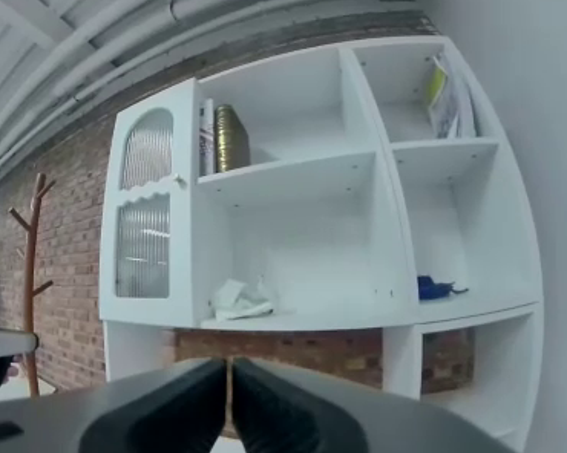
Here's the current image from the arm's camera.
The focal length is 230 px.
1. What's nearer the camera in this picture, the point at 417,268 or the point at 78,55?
Between the point at 417,268 and the point at 78,55, the lens is nearest to the point at 417,268.
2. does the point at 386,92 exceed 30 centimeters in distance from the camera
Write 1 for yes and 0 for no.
1
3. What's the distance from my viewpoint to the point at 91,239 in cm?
The range from the camera to the point at 91,239 is 89.3 centimeters.
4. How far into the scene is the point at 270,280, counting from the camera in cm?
In this image, the depth of the point at 270,280 is roughly 65.4 centimeters.
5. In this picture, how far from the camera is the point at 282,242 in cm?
In this image, the depth of the point at 282,242 is roughly 67.4 centimeters.
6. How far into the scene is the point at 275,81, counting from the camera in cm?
From the lens, the point at 275,81 is about 61.1 centimeters away.
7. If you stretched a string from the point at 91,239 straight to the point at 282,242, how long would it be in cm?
The distance of the point at 91,239 from the point at 282,242 is about 96.8 centimeters.
